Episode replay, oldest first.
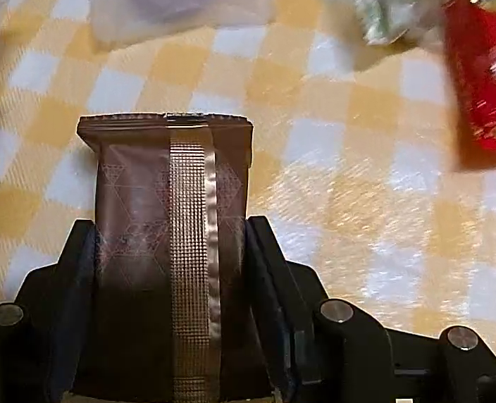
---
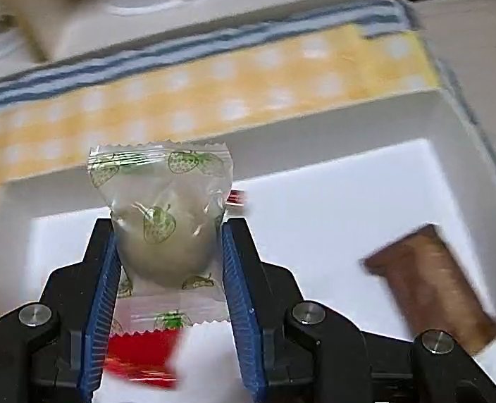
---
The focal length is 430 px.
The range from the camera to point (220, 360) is 24.2 cm.
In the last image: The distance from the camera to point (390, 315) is 24.2 cm.
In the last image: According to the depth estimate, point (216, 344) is 24.7 cm from the camera.
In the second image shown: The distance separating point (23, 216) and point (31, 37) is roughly 20.4 cm.
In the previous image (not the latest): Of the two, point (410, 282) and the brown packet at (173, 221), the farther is point (410, 282).
